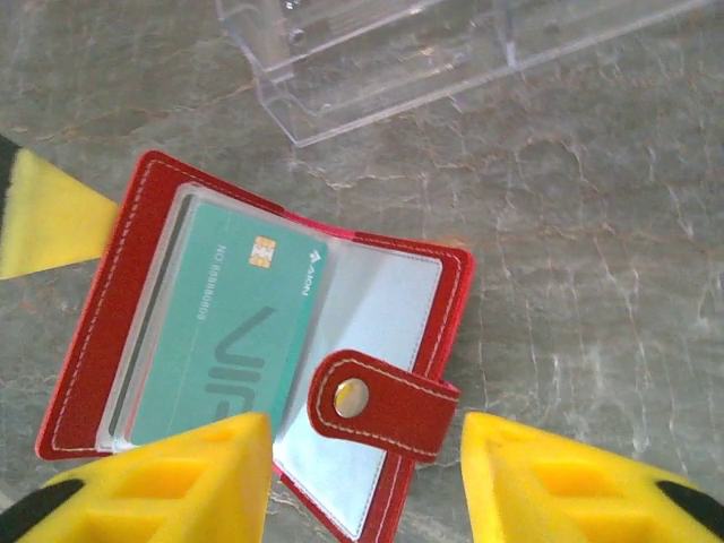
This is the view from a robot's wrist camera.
Question: Is it wrong to say that the teal plastic card at pixel [227, 339] sits left of the pale grey-white plastic card at pixel [373, 311] from the camera's point of view?
Answer: no

Question: Which direction, right or left, is a sideways-moving arm going if it passes over the teal plastic card at pixel [227, 339] before the pale grey-white plastic card at pixel [373, 311]?
Answer: right

